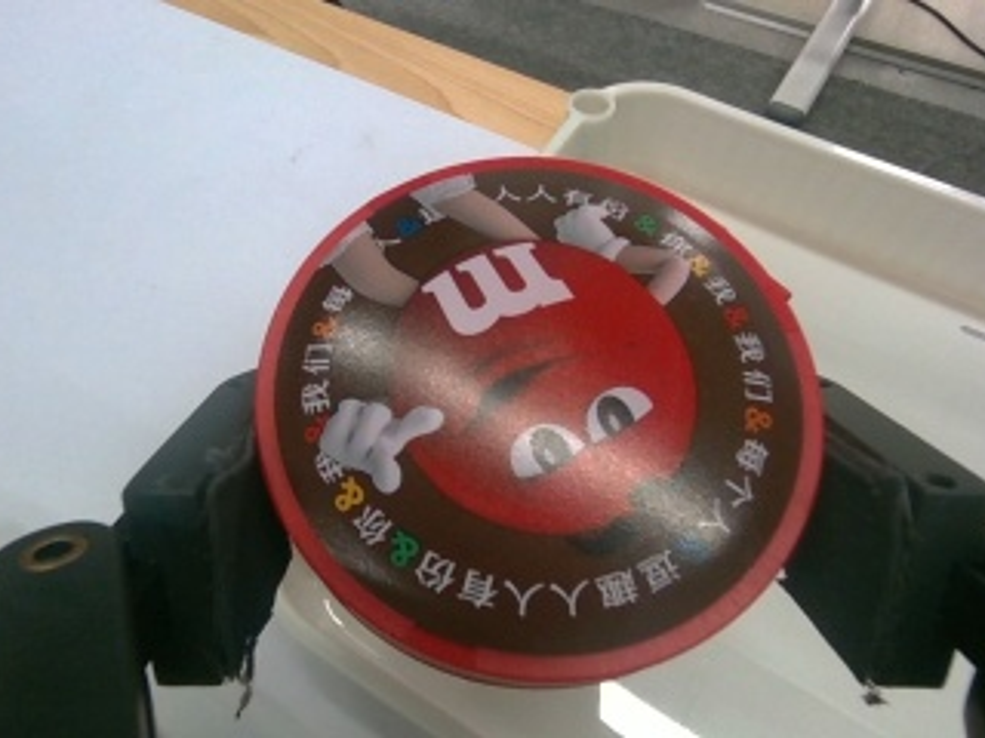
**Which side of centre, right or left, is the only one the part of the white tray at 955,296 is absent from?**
Left.

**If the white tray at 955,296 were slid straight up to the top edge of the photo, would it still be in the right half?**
Yes.

